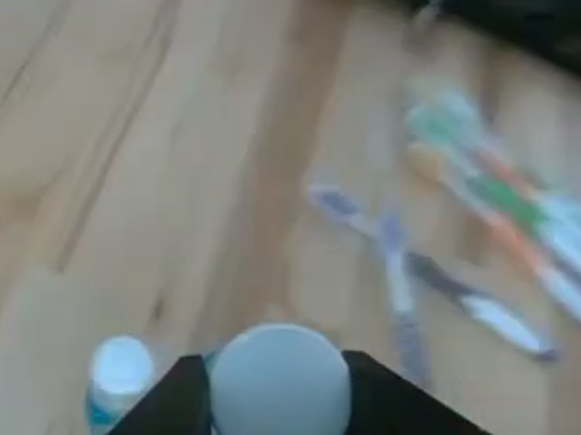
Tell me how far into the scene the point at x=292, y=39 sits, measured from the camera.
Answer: About 45 centimetres
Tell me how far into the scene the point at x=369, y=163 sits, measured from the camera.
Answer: About 42 centimetres
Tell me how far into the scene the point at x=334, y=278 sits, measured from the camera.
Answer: About 37 centimetres
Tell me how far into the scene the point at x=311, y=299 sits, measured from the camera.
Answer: About 36 centimetres
